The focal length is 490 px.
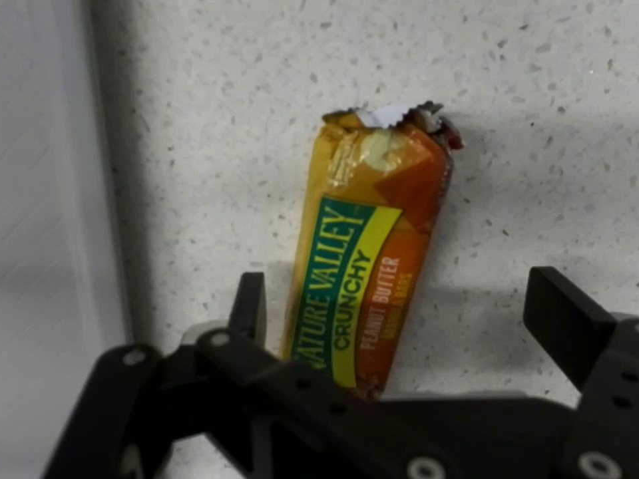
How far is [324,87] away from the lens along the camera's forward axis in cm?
15.4

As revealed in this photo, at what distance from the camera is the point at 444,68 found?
6.14 inches

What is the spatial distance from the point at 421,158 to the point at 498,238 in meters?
0.058

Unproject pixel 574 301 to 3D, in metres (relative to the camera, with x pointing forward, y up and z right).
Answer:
(0.133, -0.017, 0.068)

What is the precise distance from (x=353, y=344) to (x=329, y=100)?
8.1 centimetres

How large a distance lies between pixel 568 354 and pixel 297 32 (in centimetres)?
12.2

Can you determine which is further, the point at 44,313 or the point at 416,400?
the point at 44,313

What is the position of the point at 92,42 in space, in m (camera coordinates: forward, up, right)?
(0.129, 0.053, -0.061)

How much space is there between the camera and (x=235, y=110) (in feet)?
0.506

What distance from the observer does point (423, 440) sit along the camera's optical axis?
0.074 meters

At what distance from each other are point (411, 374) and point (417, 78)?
0.119 meters

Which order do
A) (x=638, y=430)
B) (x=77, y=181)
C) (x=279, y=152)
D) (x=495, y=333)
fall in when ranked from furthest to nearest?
(x=495, y=333) → (x=279, y=152) → (x=77, y=181) → (x=638, y=430)

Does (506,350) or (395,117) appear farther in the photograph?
(506,350)

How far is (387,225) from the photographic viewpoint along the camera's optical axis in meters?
0.149

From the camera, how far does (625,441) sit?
0.245 feet

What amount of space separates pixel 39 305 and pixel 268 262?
0.273 feet

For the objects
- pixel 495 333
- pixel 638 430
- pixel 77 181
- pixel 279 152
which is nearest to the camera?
pixel 638 430

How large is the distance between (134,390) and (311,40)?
0.364ft

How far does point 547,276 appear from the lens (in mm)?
150

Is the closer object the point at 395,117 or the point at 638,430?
the point at 638,430

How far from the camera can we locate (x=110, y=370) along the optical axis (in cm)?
10.0

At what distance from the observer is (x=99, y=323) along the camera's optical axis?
0.159 m

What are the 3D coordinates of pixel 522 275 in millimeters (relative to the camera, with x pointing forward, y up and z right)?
(191, -14, 78)
